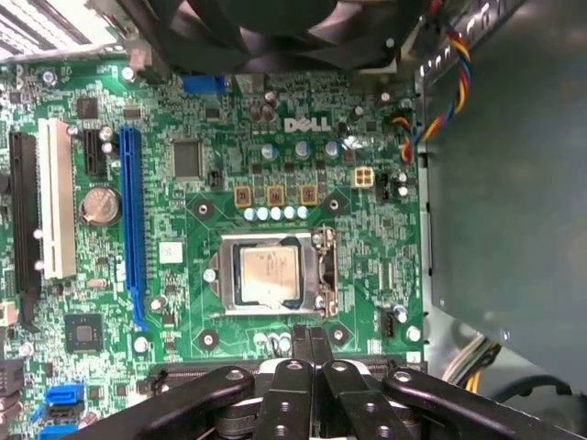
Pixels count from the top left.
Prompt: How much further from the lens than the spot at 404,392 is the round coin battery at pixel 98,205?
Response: Approx. 104 mm

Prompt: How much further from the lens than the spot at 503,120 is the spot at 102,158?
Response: Approx. 63 mm

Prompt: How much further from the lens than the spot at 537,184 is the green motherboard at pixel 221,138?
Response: Approx. 87 mm

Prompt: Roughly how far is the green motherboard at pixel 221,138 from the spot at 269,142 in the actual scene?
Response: Approx. 28 mm

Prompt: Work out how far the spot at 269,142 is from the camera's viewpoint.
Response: Approx. 210 mm

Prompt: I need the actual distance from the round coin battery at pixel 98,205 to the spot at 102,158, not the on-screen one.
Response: Approx. 27 mm

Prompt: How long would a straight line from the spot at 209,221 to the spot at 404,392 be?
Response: Approx. 144 mm

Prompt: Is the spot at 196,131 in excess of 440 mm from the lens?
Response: No

